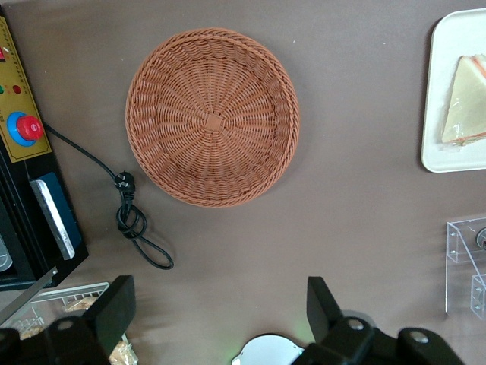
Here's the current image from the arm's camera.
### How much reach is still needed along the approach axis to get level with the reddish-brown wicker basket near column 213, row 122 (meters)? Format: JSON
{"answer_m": 0.393}

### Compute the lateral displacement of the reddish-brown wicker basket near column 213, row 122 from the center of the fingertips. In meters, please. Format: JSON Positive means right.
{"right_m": -0.042}

